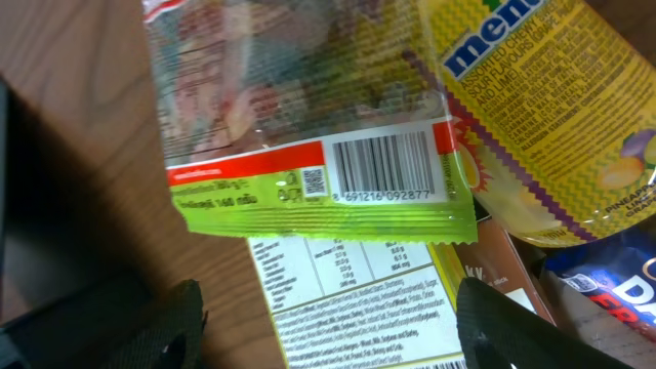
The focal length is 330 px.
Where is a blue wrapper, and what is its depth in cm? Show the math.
Position in the image: (607, 267)
Edges: (597, 305), (648, 232)
Apparent span = sqrt((648 - 597)**2 + (305 - 232)**2) = 89 px
Physical span ~ 3.2 cm
Distance = focal length * physical span / apparent span = 330 * 3.2 / 89 = 11.9 cm
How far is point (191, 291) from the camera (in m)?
0.088
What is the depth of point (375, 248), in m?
0.119
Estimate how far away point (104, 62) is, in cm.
21.0
